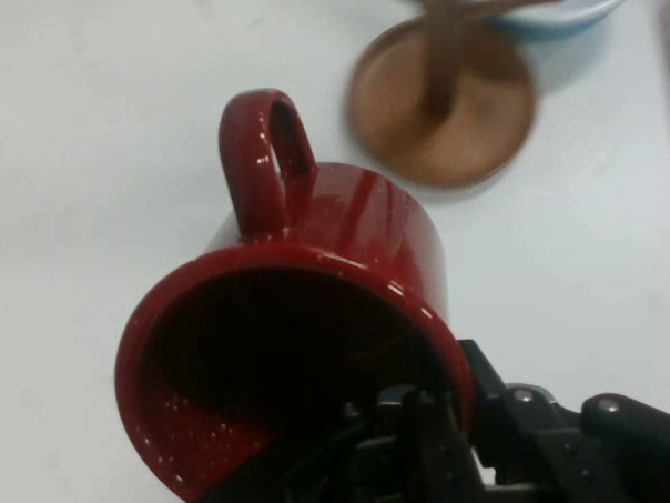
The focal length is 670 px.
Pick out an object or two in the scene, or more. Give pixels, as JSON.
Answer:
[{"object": "bowl", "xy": [572, 2]}, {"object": "red mug", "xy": [318, 302]}]

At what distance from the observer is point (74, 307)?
522 mm

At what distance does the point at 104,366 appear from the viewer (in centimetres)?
50.8

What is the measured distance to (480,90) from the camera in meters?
0.52

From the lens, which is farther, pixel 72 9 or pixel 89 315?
pixel 72 9

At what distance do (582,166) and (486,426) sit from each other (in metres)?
0.40

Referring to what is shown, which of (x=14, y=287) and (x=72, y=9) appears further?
(x=72, y=9)

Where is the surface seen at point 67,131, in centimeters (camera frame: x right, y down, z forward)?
(-22.2, -10.0, 56.2)

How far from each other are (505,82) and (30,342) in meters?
0.41

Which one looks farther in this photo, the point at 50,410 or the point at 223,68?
the point at 223,68

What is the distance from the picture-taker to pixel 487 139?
19.95 inches

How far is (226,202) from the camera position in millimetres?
529

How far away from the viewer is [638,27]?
522 millimetres

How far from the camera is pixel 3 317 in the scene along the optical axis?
20.82 inches

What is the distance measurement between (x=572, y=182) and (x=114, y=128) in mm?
366

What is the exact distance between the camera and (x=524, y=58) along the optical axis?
0.52m

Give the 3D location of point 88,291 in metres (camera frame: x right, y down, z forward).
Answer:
(-0.191, 0.031, 0.524)

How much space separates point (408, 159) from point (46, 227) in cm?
29.3
